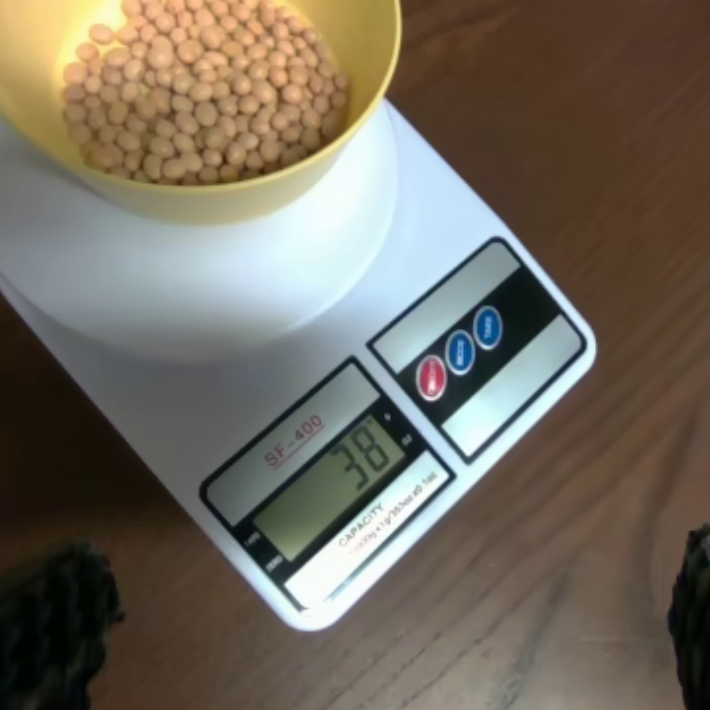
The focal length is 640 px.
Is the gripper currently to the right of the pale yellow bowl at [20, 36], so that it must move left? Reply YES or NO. YES
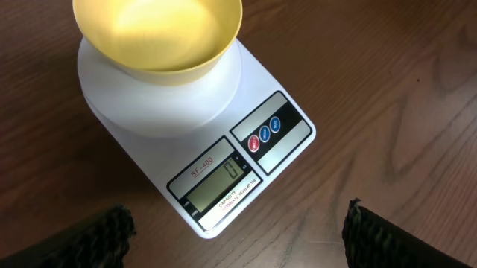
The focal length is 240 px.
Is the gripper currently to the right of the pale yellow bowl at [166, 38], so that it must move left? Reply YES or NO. YES
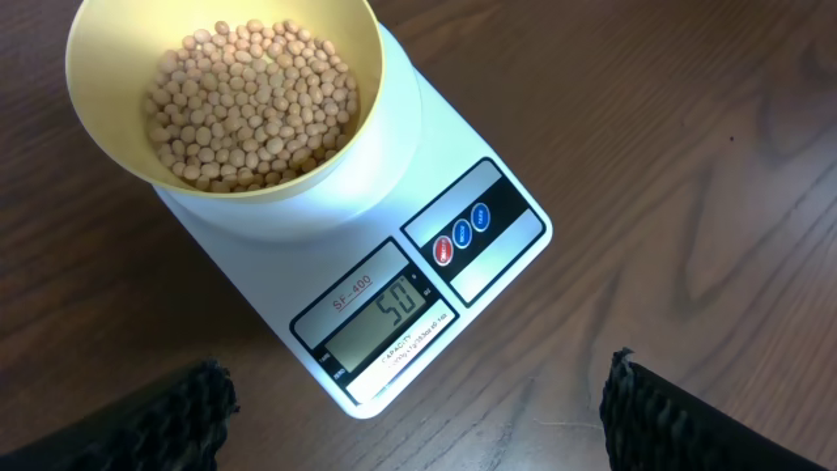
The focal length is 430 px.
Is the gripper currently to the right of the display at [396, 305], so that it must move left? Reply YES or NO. YES
